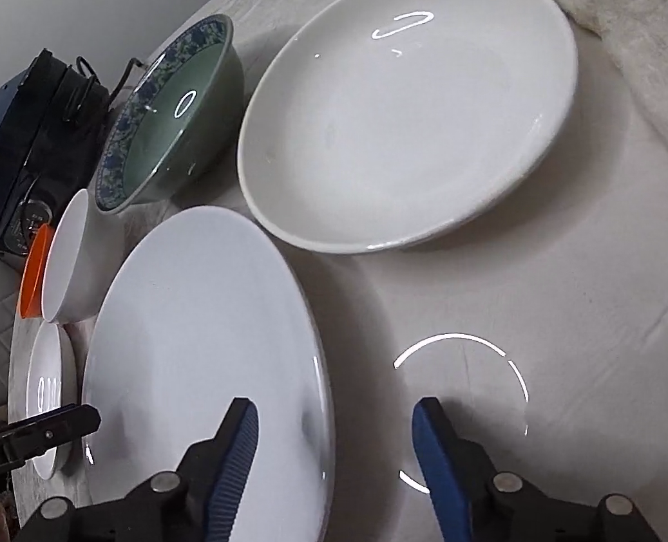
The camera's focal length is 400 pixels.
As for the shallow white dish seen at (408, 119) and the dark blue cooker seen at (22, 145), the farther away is the dark blue cooker.
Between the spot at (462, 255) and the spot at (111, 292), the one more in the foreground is the spot at (462, 255).
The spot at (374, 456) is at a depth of 12.7 centimetres.
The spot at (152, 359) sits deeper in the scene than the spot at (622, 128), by 11.1 centimetres.
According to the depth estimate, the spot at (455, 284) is 12.8 centimetres from the camera.
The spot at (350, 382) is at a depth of 14.1 centimetres.
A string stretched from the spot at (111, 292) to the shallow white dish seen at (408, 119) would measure 20.9 centimetres.
